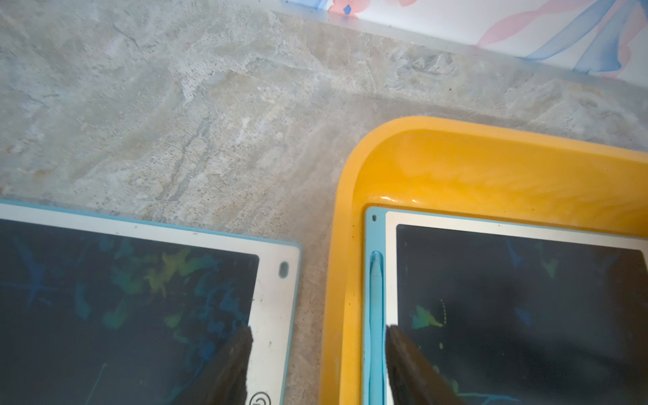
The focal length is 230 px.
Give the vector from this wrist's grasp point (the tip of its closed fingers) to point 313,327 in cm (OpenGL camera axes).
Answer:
(-0.5, -2.7, -5.9)

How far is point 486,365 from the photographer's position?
0.158m

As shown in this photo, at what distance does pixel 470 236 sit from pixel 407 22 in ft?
0.729

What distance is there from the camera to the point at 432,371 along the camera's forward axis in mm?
69

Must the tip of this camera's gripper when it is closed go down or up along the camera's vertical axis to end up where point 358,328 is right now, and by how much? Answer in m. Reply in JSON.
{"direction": "down", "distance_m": 0.029}

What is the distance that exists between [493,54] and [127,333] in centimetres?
40.9

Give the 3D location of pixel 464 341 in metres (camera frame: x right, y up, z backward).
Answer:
(0.102, -0.091, -0.160)

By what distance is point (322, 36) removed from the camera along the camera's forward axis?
223mm

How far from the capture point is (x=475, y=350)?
0.160 metres

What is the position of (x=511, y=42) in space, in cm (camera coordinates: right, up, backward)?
(22.1, 17.6, -26.1)

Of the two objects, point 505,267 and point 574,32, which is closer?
point 505,267

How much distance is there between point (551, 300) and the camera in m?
0.177

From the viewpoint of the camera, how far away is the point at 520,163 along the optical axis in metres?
0.157

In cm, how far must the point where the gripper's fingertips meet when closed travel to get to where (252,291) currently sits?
7.4

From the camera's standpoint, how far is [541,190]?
18.1 cm

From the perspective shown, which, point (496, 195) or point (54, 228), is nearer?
point (54, 228)

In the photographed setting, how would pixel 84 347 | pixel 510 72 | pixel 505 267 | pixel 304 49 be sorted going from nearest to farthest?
pixel 84 347 → pixel 505 267 → pixel 304 49 → pixel 510 72

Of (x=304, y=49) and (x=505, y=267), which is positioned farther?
(x=304, y=49)

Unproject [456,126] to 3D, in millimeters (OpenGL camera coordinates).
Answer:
(83, 45, -137)

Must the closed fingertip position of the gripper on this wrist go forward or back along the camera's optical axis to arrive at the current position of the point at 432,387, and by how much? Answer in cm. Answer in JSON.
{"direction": "back", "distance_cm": 3.2}

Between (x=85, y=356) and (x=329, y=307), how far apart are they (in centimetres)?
14.9

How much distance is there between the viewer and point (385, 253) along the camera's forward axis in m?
0.170

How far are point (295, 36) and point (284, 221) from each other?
0.558ft

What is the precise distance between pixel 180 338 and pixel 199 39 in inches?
8.85

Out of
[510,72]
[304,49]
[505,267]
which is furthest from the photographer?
[510,72]

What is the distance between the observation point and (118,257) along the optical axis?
5.79 inches

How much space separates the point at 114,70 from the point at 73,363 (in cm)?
19.5
